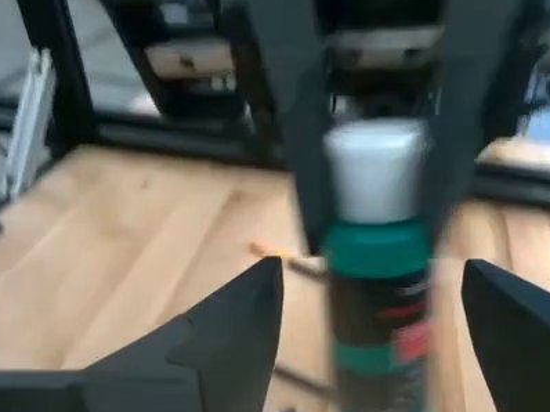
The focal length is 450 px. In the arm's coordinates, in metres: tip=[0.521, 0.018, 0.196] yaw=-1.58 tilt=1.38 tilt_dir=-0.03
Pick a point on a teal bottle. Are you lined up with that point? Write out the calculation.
Teal bottle: pixel (376, 303)
Going straight down, the gripper lands at: (380, 298)
Gap right in the image ≈ -0.001 m
Gap up in the image ≈ -0.002 m
Image right, in the arm's axes = (cos(yaw), sin(yaw)) = (cos(-1.58), sin(-1.58)) = (-0.009, -1.000)
Image up, in the arm's axes = (-sin(yaw), cos(yaw)) = (1.000, -0.009)
Move = gap right × image right + gap up × image up = -0.001 × (-0.009, -1.000) + (-0.002) × (1.000, -0.009) = (-0.002, 0.001) m
Goal = tip + move = (0.521, 0.018) + (-0.002, 0.001) = (0.519, 0.019) m
Distance to move = √((-0.002)² + 0.001²) = 0.002 m
Lined up (within 0.02 m)? 0.002 < 0.02, so yes
